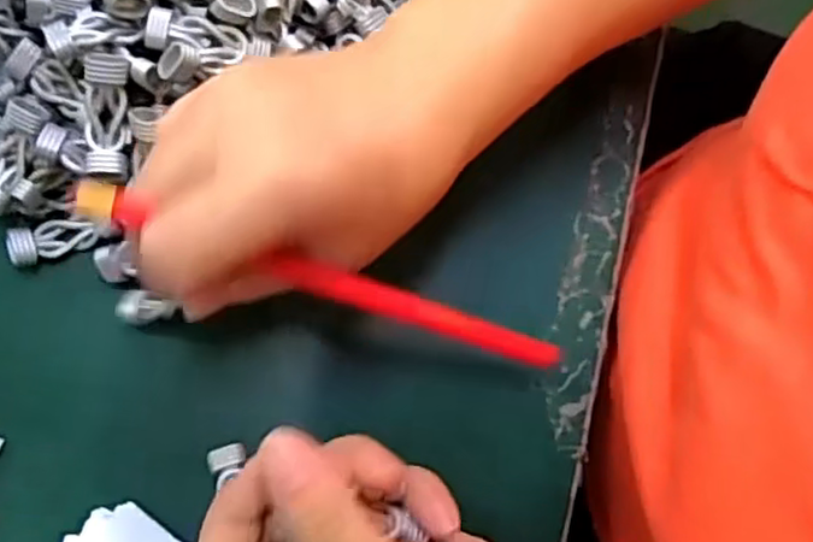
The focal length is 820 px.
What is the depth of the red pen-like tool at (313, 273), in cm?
26.4
